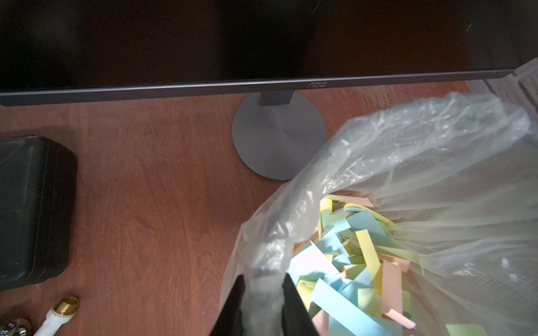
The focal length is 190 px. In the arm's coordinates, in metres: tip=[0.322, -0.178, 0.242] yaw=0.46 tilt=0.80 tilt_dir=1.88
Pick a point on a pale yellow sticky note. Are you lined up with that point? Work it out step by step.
Pale yellow sticky note: at (363, 236)
Spot straight below the gripper: (265, 277)
Offset right in the picture ≈ 0.114 m
Offset up in the picture ≈ 0.019 m
Picture right, in the arm's axes = (cos(yaw), sin(yaw)) = (cos(0.46), sin(0.46)) = (0.896, 0.444)
Picture up, in the arm's axes = (-sin(yaw), cos(yaw)) = (-0.444, 0.896)
Move = offset right × picture right + offset up × picture up = 0.114 × (0.896, 0.444) + 0.019 × (-0.444, 0.896) = (0.094, 0.068) m
New position = tip + move = (0.322, -0.178) + (0.094, 0.068) = (0.416, -0.110) m
Distance to move = √(0.094² + 0.068²) = 0.116 m
Lined up (within 0.02 m)? 0.116 ≥ 0.02, so no
